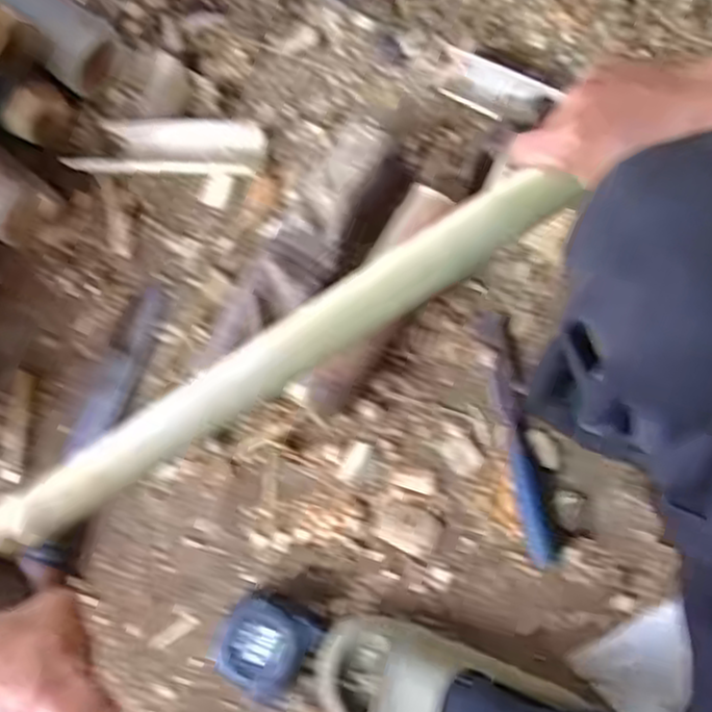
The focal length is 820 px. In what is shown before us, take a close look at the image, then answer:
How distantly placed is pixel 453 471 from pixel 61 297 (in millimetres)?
411

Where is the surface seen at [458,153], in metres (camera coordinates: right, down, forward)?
(0.099, -0.194, 0.776)

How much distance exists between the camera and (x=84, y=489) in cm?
47.8

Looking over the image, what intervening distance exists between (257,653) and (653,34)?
0.672 metres

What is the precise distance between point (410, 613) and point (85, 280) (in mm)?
441

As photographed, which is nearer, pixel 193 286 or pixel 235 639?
pixel 235 639

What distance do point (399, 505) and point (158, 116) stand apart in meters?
0.438

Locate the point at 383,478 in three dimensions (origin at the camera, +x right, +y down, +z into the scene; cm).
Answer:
(2.6, 11.0, 74.5)

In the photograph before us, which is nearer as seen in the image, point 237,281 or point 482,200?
point 482,200

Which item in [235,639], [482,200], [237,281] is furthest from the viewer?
[237,281]

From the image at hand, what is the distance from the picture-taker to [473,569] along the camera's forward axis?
0.733 metres

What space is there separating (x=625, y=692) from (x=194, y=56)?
2.345ft

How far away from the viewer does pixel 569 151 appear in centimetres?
46.9

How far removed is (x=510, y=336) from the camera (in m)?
0.745

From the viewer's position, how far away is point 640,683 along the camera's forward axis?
2.208 ft

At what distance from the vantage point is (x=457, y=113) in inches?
30.61

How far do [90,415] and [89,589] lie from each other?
6.24 inches

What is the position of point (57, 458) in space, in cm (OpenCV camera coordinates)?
(-28.1, 9.6, 80.0)

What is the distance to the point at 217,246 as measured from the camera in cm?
79.8

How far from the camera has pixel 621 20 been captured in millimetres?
765

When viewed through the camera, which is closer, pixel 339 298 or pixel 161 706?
pixel 339 298

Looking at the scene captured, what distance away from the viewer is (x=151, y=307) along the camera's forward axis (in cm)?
80.2

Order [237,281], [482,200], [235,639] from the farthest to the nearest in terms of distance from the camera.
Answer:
[237,281], [235,639], [482,200]
